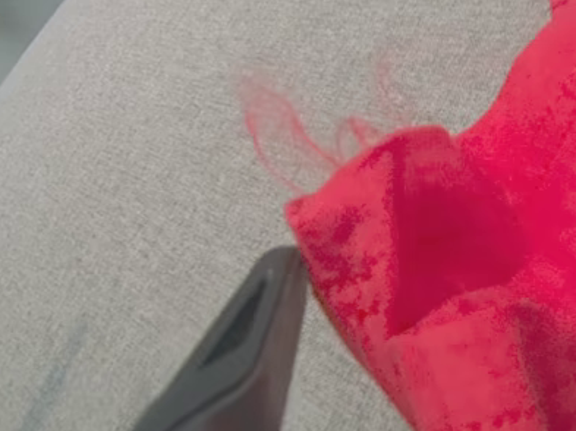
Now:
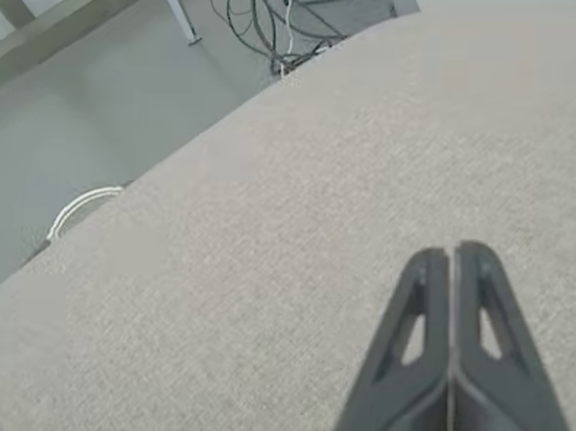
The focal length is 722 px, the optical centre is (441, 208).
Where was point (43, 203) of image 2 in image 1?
hidden
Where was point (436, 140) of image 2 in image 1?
out of view
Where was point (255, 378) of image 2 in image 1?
[249, 61]
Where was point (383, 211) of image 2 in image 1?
out of view
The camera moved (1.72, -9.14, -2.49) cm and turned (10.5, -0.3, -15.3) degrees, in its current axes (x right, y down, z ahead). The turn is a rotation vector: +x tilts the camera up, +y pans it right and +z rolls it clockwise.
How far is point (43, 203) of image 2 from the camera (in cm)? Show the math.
Match in image 1: hidden, so can't triangulate
Estimated depth ≈ 129.5 cm
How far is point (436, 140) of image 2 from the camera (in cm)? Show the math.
Match in image 1: out of view, so can't triangulate
Estimated depth ≈ 38.7 cm
